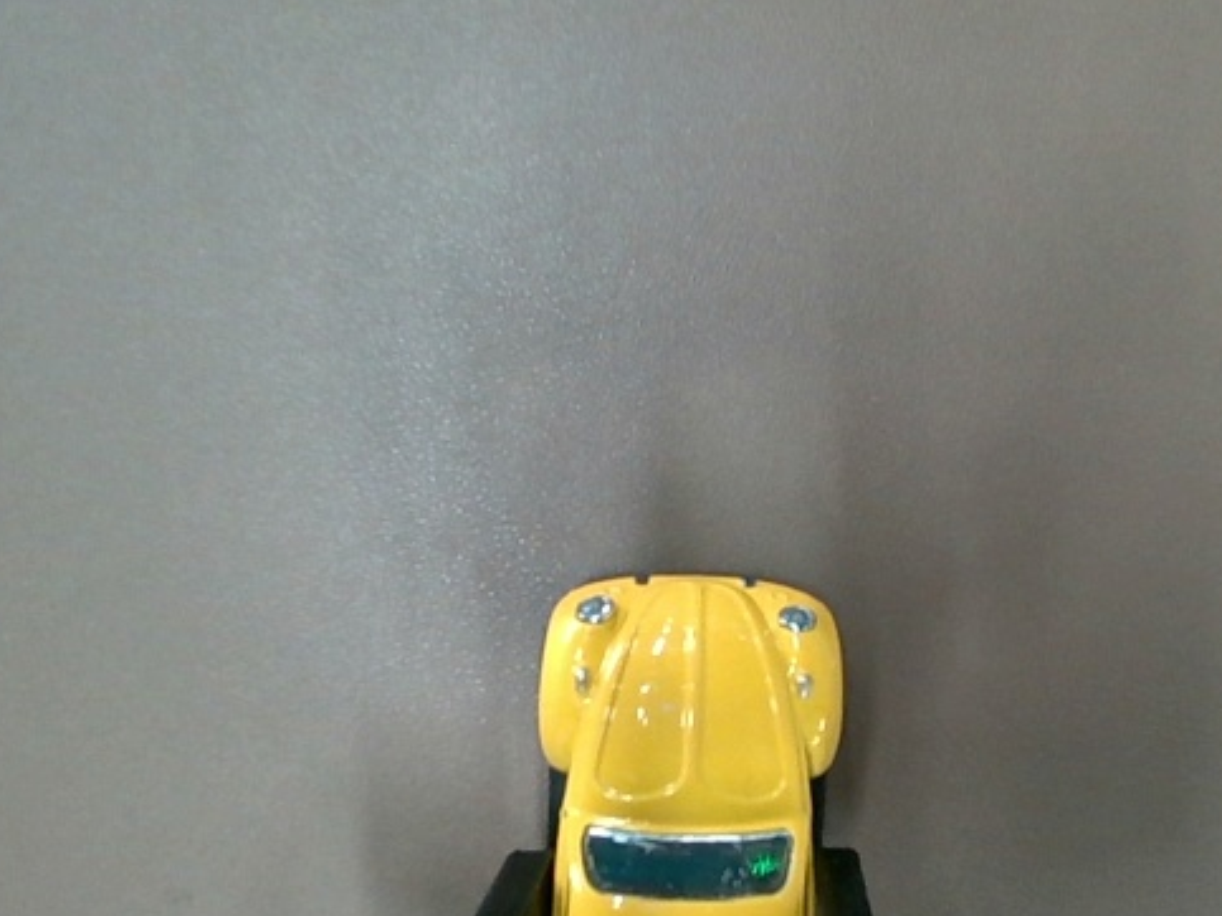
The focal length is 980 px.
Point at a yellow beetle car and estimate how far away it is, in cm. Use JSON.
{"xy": [691, 687], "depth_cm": 13.6}
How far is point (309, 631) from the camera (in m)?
0.161
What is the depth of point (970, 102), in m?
0.160
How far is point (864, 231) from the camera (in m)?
0.161
